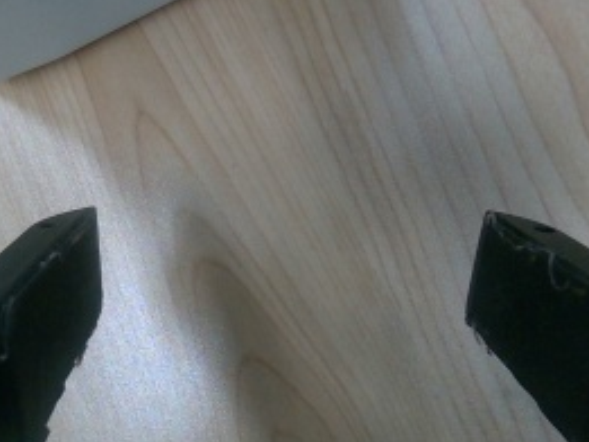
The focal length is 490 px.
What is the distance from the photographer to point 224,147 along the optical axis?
13.8cm

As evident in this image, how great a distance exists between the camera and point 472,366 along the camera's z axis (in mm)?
139

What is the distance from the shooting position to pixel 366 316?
0.138 meters

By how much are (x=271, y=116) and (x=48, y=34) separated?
0.206 ft

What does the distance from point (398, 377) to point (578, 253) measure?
6.9 centimetres

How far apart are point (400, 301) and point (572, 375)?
63 millimetres

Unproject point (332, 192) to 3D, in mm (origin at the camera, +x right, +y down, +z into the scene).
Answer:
(10, -8, 139)

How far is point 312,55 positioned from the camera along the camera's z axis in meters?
0.141

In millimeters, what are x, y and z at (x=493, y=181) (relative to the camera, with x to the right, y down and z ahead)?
(54, -11, 142)

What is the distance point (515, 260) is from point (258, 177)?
2.81 inches

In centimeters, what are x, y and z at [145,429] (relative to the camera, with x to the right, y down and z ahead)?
(-4.1, 5.8, 13.3)

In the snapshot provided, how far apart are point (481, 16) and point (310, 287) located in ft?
0.297

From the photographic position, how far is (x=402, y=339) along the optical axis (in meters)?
0.138

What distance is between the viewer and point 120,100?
0.137m

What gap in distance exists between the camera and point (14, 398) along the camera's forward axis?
0.062m

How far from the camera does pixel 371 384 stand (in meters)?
0.137

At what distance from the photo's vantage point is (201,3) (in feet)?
0.459
